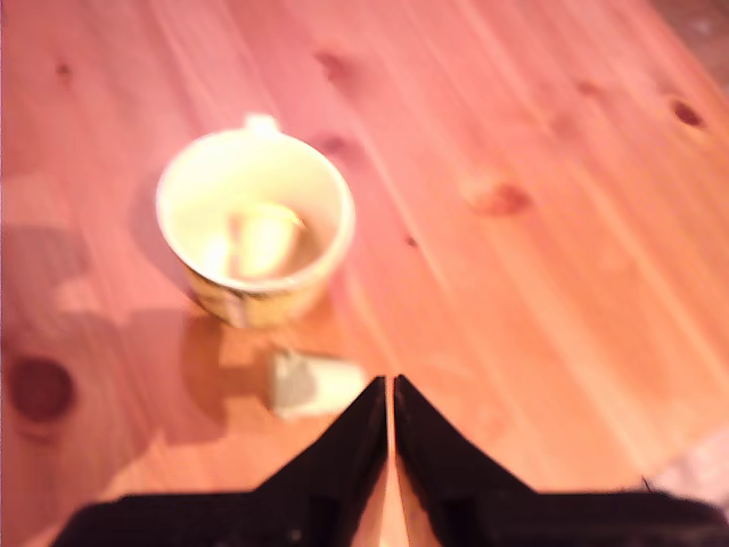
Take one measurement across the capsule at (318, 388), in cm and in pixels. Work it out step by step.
Physical size ~ 2.9 cm
Opposite edges: (318, 356), (318, 415)
Size in pixels = 415 - 356 = 59 px
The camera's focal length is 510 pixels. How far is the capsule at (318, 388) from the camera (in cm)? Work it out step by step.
Distance from the camera = focal length * physical size / size in pixels = 510 * 2.9 / 59 = 25.1 cm
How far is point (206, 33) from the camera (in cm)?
36.5
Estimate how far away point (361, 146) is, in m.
0.349
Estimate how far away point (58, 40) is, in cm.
34.1
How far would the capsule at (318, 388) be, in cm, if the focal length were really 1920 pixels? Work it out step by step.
Distance from the camera = focal length * physical size / size in pixels = 1920 * 2.9 / 59 = 94.4 cm
